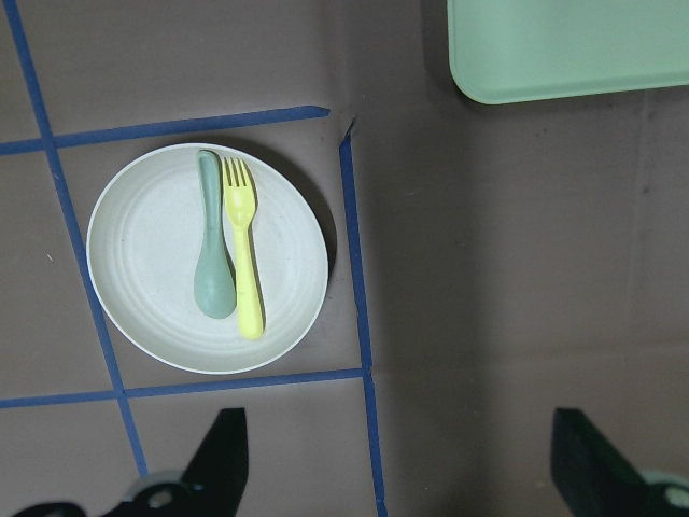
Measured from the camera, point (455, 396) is 18.9 in away.
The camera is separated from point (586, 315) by 17.7 in.
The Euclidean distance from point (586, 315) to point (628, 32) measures 9.1 in.
